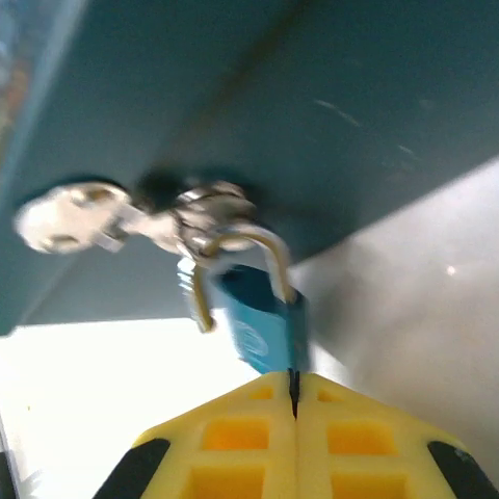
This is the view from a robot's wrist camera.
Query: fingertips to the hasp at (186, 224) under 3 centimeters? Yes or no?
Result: no
